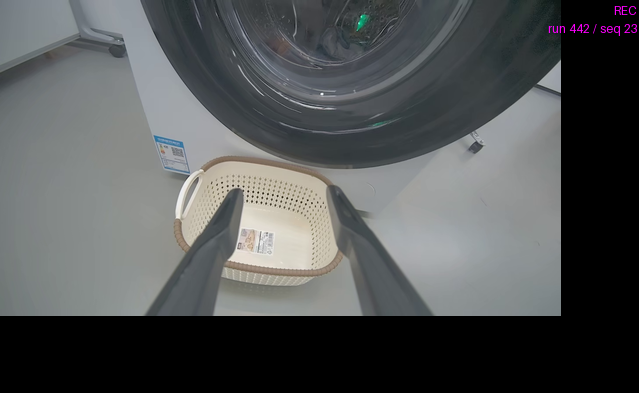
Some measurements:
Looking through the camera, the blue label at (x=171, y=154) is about 0.484 m away.
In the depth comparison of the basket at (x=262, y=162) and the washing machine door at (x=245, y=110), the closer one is the washing machine door.
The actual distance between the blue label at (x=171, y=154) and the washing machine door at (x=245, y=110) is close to 0.238 m.
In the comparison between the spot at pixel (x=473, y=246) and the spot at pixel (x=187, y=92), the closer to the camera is the spot at pixel (x=187, y=92).
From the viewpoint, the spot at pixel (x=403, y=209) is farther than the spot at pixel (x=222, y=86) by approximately 0.277 m.
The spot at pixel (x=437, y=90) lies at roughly 0.285 m from the camera.
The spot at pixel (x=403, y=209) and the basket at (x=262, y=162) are 0.436 m apart.
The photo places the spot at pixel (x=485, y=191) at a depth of 0.759 m.
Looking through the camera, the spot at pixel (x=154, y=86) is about 0.368 m away.
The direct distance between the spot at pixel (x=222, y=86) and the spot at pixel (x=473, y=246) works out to 0.737 m.
